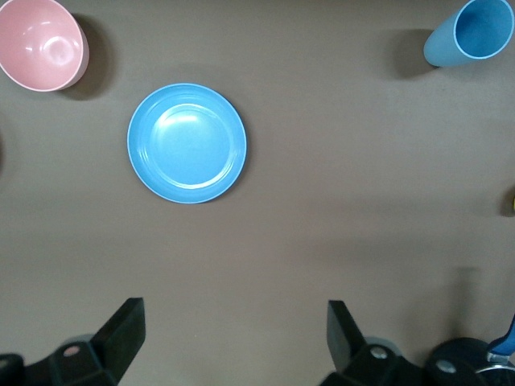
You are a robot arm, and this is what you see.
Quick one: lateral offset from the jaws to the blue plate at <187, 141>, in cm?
11.1 cm left, more or less.
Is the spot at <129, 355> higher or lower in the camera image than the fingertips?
In the camera image, the spot at <129, 355> appears lower than the fingertips.
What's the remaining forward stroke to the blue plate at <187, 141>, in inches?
About 15.3 in along the axis.
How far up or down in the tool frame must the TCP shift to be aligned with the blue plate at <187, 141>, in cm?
It's 10.7 cm up in the gripper's frame.
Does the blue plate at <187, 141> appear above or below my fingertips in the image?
In the image, the blue plate at <187, 141> is above the fingertips.
